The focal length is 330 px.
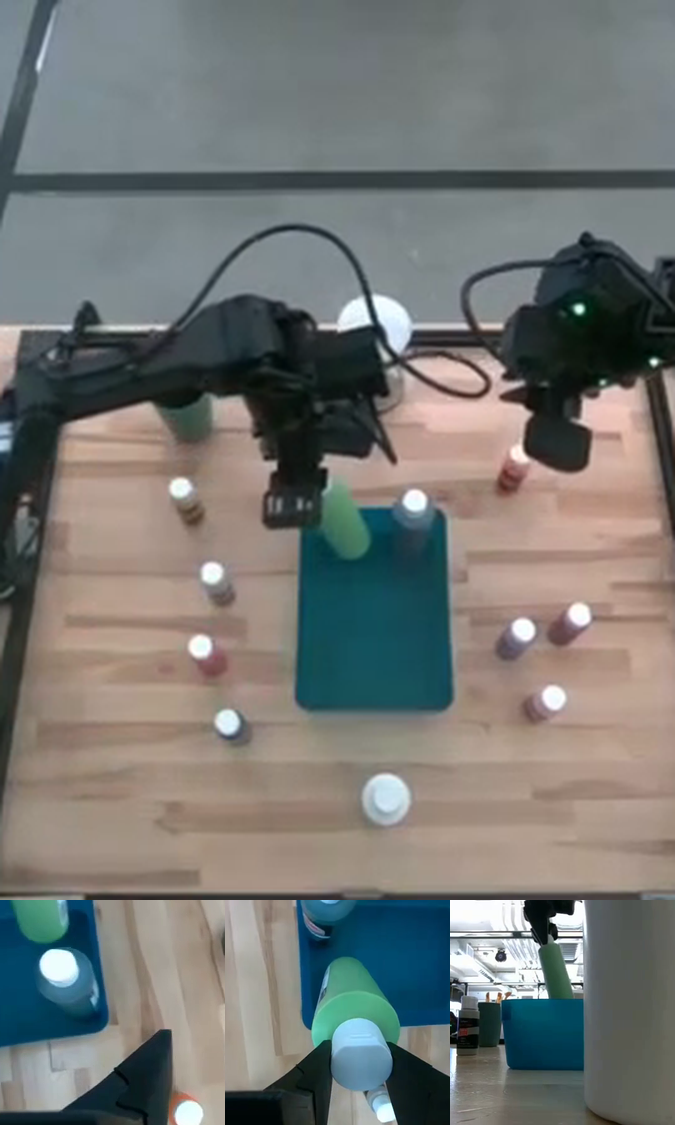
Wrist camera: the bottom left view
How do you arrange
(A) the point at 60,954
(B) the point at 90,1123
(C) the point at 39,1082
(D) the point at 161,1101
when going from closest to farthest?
1. (B) the point at 90,1123
2. (D) the point at 161,1101
3. (A) the point at 60,954
4. (C) the point at 39,1082

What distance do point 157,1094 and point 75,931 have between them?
1.287 ft

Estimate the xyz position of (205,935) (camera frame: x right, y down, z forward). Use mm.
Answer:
(130, -108, 435)

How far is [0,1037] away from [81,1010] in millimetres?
133

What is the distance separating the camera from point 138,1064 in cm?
7.9

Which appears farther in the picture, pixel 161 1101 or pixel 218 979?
pixel 218 979

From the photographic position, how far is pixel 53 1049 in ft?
1.375

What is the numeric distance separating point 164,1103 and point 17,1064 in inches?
14.02

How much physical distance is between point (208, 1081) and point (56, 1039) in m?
0.196

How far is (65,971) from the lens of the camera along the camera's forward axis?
0.263m

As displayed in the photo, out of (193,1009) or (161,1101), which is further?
(193,1009)

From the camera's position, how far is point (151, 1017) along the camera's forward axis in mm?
420

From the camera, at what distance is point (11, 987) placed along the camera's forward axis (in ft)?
1.420

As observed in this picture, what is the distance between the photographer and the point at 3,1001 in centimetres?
43.0

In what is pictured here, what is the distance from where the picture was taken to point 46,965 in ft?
0.866

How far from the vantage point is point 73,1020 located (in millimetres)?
417

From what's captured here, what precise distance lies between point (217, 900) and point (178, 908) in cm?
6.0

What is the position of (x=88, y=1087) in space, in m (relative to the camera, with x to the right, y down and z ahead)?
(-0.026, 0.089, 0.411)

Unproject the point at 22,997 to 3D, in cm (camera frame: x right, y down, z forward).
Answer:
(-10.8, -2.0, 43.0)

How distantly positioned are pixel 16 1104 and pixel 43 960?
0.704 ft

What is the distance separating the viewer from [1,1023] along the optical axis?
1.396 feet

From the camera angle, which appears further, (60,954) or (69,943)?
(69,943)

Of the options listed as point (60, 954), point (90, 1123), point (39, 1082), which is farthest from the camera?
point (39, 1082)
